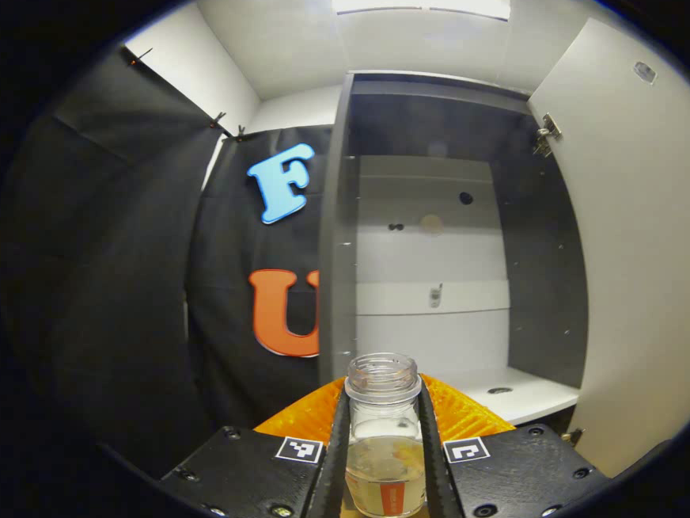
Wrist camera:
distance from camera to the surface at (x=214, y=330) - 728 mm
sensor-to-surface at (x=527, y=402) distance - 240 mm
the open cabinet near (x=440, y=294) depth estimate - 506 mm
